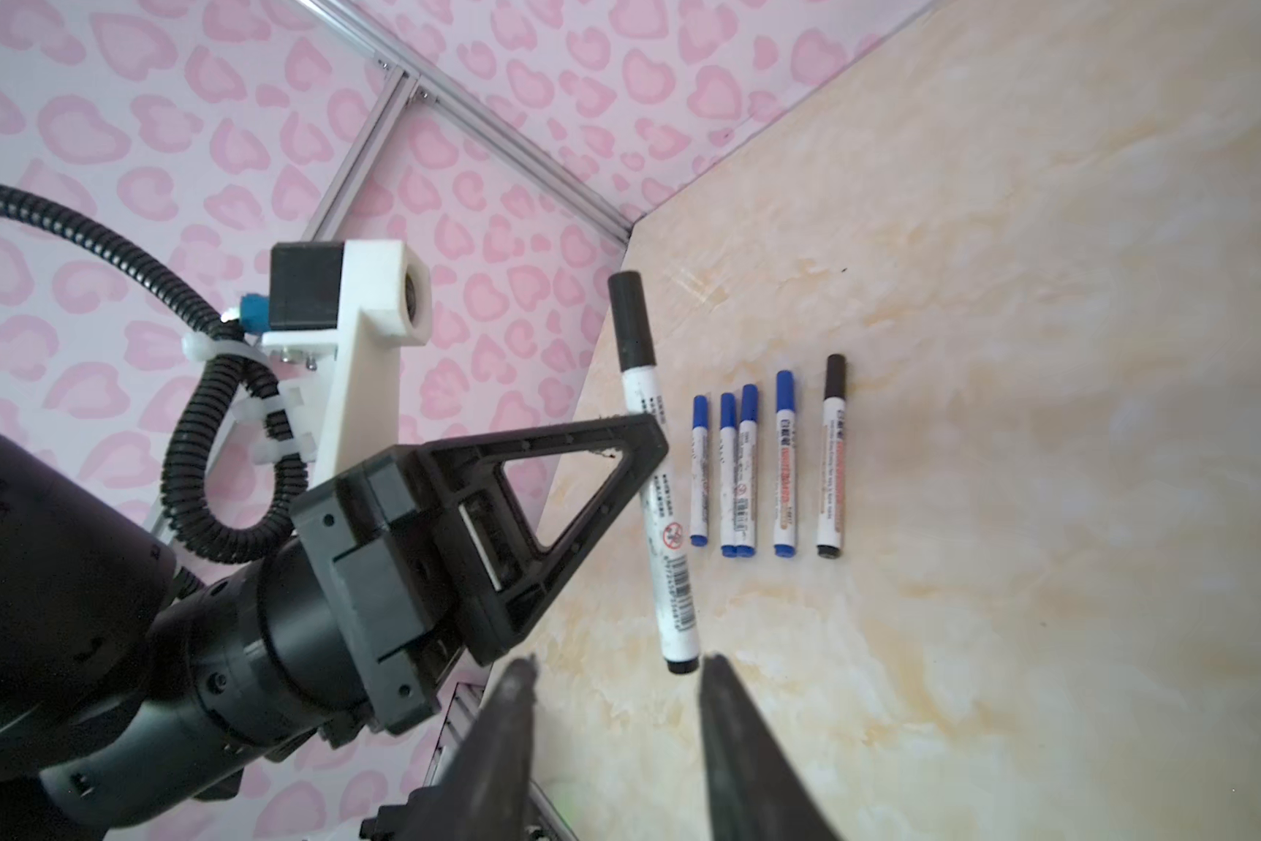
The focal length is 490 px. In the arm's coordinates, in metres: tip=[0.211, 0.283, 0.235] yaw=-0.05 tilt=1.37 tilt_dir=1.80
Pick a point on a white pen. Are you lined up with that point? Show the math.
White pen: pixel (702, 404)
Going straight down, the gripper lands at: (1077, 792)
Error right in the picture ≈ -0.137 m
Error up in the picture ≈ 0.298 m
Picture right, in the arm's axes = (cos(yaw), sin(yaw)) = (cos(-0.05), sin(-0.05)) = (0.999, -0.050)
Picture up, in the arm's axes = (-sin(yaw), cos(yaw)) = (0.050, 0.999)
Move = error right · picture right + error up · picture up = -0.137 · (0.999, -0.050) + 0.298 · (0.050, 0.999) = (-0.122, 0.305) m
Goal = tip + move = (0.211, 0.283) + (-0.122, 0.305) = (0.089, 0.588) m
Distance to move = √((-0.122)² + 0.305²) = 0.328 m
Lined up (within 0.02 m)? 0.328 ≥ 0.02, so no
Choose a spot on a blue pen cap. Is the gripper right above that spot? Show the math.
Blue pen cap: pixel (786, 376)
Going straight down, the gripper lands at: (1077, 792)
Error right in the picture ≈ -0.049 m
Error up in the picture ≈ 0.258 m
Picture right, in the arm's axes = (cos(yaw), sin(yaw)) = (cos(-0.05), sin(-0.05)) = (0.999, -0.050)
Picture up, in the arm's axes = (-sin(yaw), cos(yaw)) = (0.050, 0.999)
Move = error right · picture right + error up · picture up = -0.049 · (0.999, -0.050) + 0.258 · (0.050, 0.999) = (-0.036, 0.260) m
Goal = tip + move = (0.211, 0.283) + (-0.036, 0.260) = (0.175, 0.543) m
Distance to move = √((-0.036)² + 0.260²) = 0.262 m
Lined up (within 0.02 m)? 0.262 ≥ 0.02, so no
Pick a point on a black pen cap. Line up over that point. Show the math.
Black pen cap: pixel (625, 284)
Going straight down, the gripper lands at: (1077, 792)
Error right in the picture ≈ 0.005 m, after correcting for the viewing angle (in raw pixels, the point is left of the landing spot)
Error up in the picture ≈ 0.127 m
Picture right, in the arm's axes = (cos(yaw), sin(yaw)) = (cos(-0.05), sin(-0.05)) = (0.999, -0.050)
Picture up, in the arm's axes = (-sin(yaw), cos(yaw)) = (0.050, 0.999)
Move = error right · picture right + error up · picture up = 0.005 · (0.999, -0.050) + 0.127 · (0.050, 0.999) = (0.011, 0.127) m
Goal = tip + move = (0.211, 0.283) + (0.011, 0.127) = (0.222, 0.410) m
Distance to move = √(0.011² + 0.127²) = 0.127 m
Lined up before moving (within 0.02 m)? 0.127 ≥ 0.02, so no
